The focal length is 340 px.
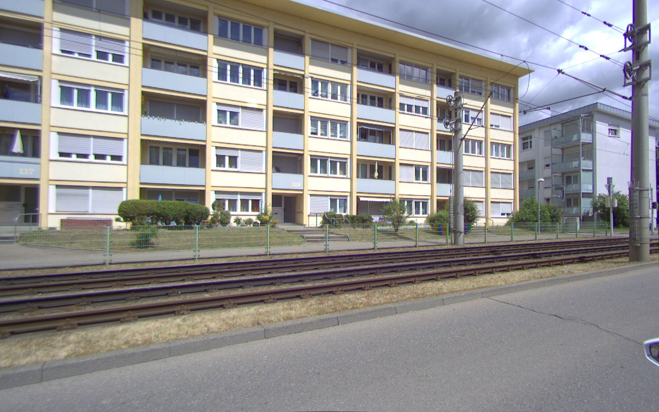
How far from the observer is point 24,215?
1757cm

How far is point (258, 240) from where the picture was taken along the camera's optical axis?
50.4ft

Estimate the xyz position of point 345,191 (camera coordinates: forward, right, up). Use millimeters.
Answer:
(24574, 1011, 1177)

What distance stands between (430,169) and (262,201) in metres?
14.2

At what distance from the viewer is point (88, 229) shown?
15570mm

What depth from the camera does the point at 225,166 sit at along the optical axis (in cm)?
2110

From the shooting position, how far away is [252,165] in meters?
21.8

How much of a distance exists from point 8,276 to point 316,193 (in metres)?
17.3

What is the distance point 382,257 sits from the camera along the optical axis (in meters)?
11.7

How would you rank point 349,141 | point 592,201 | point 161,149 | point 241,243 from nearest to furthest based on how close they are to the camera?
1. point 241,243
2. point 161,149
3. point 349,141
4. point 592,201

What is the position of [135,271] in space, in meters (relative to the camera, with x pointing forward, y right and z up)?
(9.32, -5.42, -1.66)

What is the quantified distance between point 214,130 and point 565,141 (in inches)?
1606

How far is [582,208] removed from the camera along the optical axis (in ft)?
129

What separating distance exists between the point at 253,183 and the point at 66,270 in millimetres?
13099

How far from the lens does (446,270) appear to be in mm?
8981

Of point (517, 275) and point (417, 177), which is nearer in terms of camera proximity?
point (517, 275)

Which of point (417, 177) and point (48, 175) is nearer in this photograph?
point (48, 175)

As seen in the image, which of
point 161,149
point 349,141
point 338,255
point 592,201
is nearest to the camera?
point 338,255

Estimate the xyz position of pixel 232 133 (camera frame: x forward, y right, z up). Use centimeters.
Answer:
(2121, -624, 452)

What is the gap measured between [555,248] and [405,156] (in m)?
14.0

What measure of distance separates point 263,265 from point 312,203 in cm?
1418

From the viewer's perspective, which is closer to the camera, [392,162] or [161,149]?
[161,149]

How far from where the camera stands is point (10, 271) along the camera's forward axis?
871 centimetres
